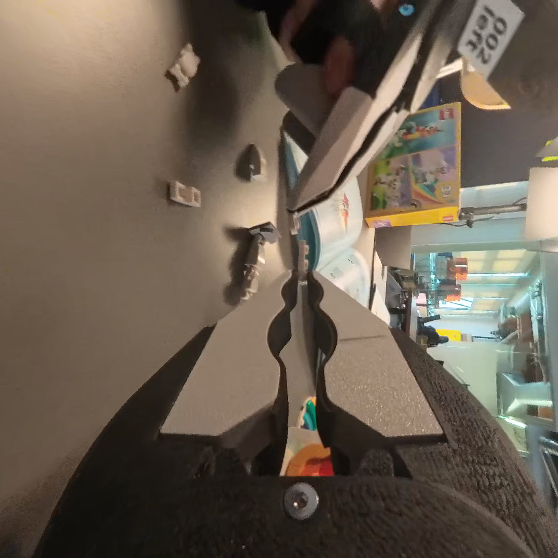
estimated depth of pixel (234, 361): 83 mm
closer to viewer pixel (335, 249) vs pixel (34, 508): pixel (34, 508)
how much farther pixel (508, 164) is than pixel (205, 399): 1799 mm
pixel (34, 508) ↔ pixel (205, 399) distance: 75 mm
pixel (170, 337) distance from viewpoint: 141 mm
